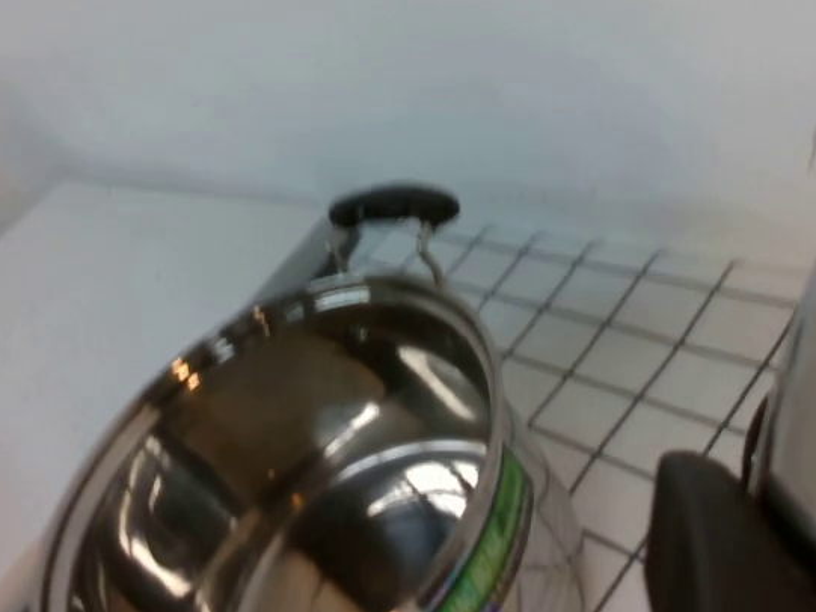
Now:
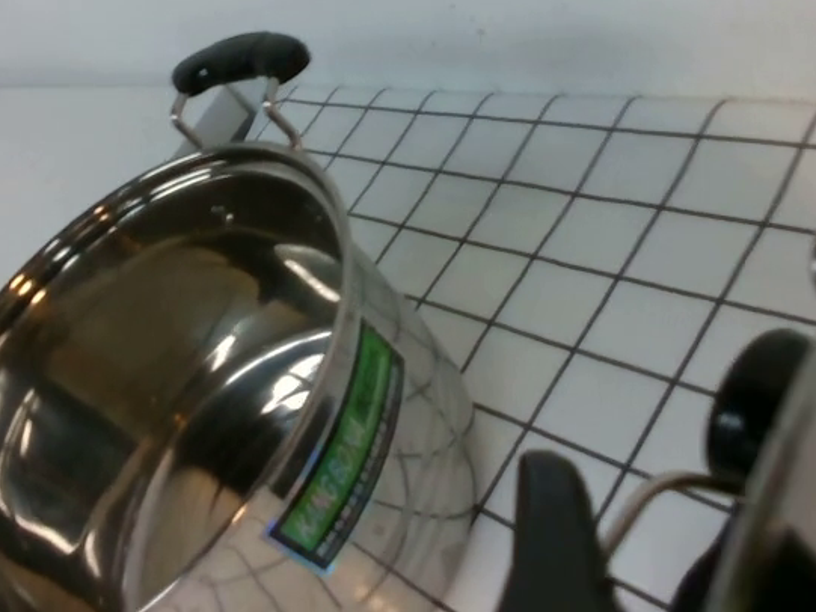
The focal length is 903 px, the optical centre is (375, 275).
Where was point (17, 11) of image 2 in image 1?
[149, 116]
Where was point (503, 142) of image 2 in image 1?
[607, 288]
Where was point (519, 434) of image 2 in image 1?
[625, 563]
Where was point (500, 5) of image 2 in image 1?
[620, 169]
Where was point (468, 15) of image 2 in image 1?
[588, 174]
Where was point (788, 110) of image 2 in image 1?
out of view
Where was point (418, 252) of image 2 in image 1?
[524, 380]
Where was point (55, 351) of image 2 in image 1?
[197, 433]
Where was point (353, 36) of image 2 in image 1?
[474, 178]
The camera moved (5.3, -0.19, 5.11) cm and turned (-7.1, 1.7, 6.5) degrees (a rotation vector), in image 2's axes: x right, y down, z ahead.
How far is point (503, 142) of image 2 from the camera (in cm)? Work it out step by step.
Same point in image 1: (607, 288)
Lens distortion: small
With the camera's turn undone = (607, 288) rotated by (7.1, -1.7, -6.5) degrees = (574, 151)
Disparity in x = 574 − 503 = 71 px
Pixels from centre = 574 − 375 = 199 px
Depth = (focal length × move right − pixels from centre × move ahead) ÷ disparity = (903 × 5.3 − 199 × 5.11) ÷ 71 = (4785.9 − 1016.89) ÷ 71 = 3769.01 ÷ 71 = 53.1 cm
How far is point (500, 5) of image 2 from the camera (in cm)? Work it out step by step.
Same point in image 1: (620, 169)
Lens distortion: small
With the camera's turn undone = (620, 169) rotated by (7.1, -1.7, -6.5) degrees = (577, 28)
Disparity in x = 577 − 500 = 77 px
Pixels from centre = 577 − 375 = 202 px
Depth = (focal length × move right − pixels from centre × move ahead) ÷ disparity = (903 × 5.3 − 202 × 5.11) ÷ 77 = (4785.9 − 1032.22) ÷ 77 = 3753.68 ÷ 77 = 48.7 cm
